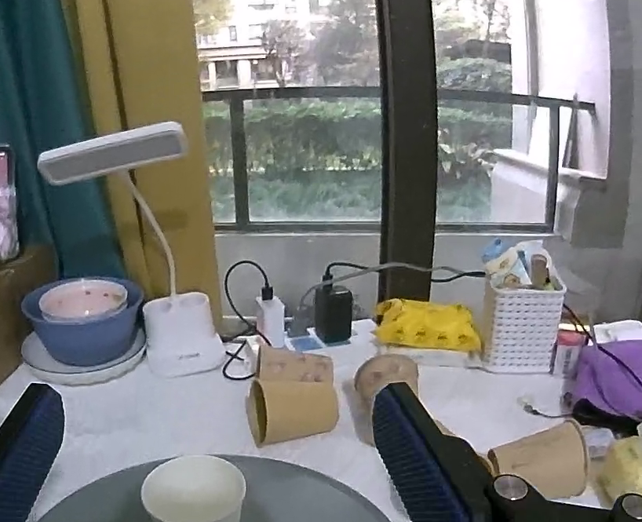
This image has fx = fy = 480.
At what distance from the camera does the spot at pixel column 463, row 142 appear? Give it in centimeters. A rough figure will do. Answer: 230 cm
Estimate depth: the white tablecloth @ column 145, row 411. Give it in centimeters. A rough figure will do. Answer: 51 cm
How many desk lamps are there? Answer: One
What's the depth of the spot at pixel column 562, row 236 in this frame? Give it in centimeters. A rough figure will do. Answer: 216 cm
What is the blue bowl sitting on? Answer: A pale plate
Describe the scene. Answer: A cluttered white-covered table stands by a window that looks out on greenery and a building. On it are a white lamp, stacked bowls, several tipped brown paper cups, a yellow packet, a white basket and some cables. Dark gripper fingers and a gray round surface holding a pale cup are in the foreground.
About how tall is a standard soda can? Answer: A standard soda can is about 12 centimeters tall.
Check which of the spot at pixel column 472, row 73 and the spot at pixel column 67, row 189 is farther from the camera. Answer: the spot at pixel column 472, row 73
